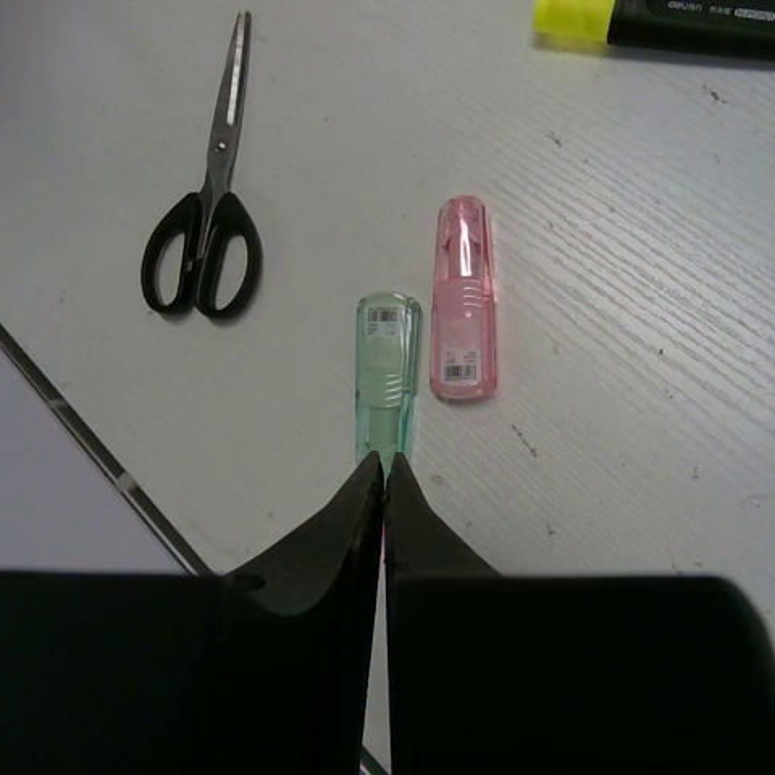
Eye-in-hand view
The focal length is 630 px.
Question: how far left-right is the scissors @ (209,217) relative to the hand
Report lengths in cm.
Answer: 9.4 cm left

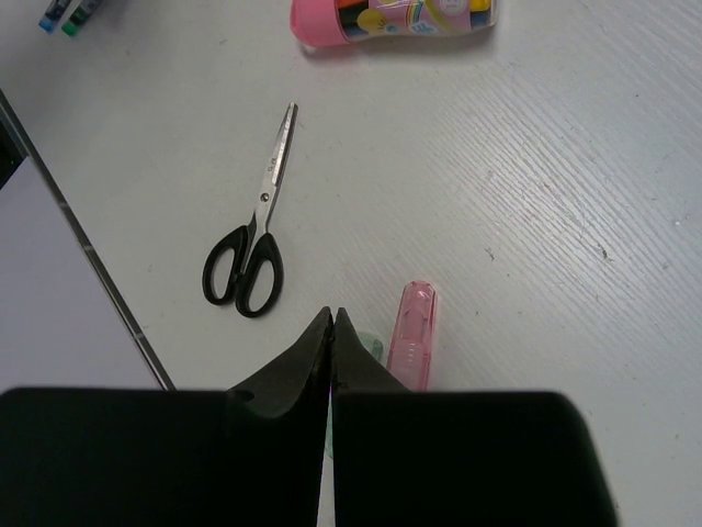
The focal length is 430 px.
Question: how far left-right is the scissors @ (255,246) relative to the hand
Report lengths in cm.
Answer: 6.4 cm left

